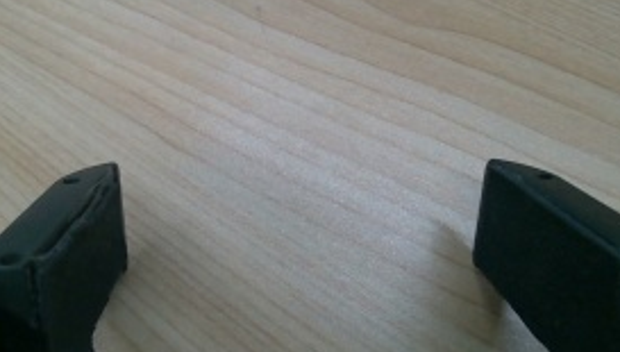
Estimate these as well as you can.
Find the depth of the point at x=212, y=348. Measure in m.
roughly 0.096 m
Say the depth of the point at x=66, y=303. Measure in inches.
roughly 2.5 in
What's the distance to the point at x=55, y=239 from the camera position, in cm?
roughly 6.5 cm
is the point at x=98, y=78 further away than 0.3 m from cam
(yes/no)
no
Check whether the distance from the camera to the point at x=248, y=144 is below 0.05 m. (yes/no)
no
